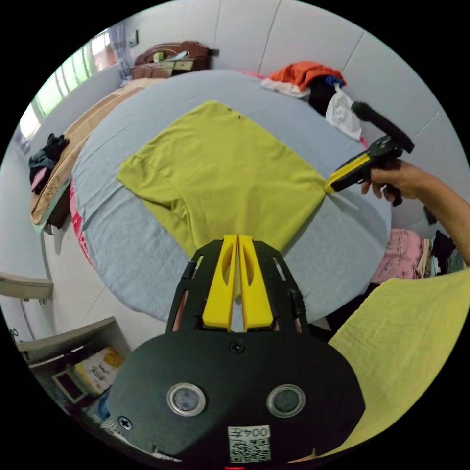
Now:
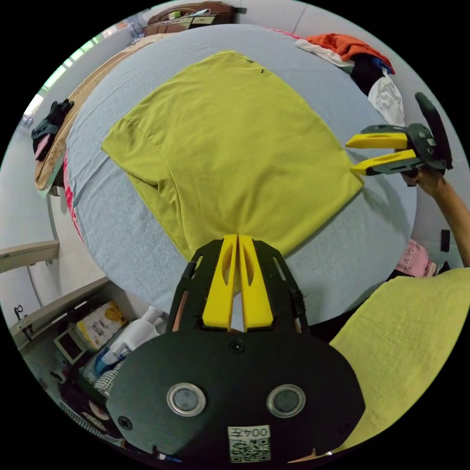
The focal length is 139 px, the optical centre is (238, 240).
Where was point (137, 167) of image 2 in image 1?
[150, 193]
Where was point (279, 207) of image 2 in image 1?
[267, 214]
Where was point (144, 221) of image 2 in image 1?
[157, 238]
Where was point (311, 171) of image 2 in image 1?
[286, 185]
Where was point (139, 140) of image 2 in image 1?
[151, 173]
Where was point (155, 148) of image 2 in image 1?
[165, 179]
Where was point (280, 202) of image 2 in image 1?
[267, 210]
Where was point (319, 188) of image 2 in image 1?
[295, 195]
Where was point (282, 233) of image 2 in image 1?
[274, 233]
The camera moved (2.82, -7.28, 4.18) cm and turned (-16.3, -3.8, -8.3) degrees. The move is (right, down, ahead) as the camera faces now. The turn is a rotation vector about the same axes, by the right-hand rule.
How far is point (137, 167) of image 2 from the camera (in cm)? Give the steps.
In image 1: (150, 193)
Lens distortion: too large to triangulate
Depth ≈ 20.4 cm
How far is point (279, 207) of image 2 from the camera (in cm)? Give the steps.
In image 1: (267, 214)
Lens distortion: small
Without the rotation = (267, 214) rotated by (16.3, 3.8, 8.3) degrees = (287, 175)
Disparity in y = 175 - 207 = -32 px
Pixels from centre = 175 - 240 = -65 px
Depth = (focal length · move down - pixels from centre · move ahead) / disparity = (139 · (-7.28) - (-65) · 4.18) / (-32) = (-1011.92 - (-271.7)) / (-32) = -740.22 / (-32) = 23.1 cm
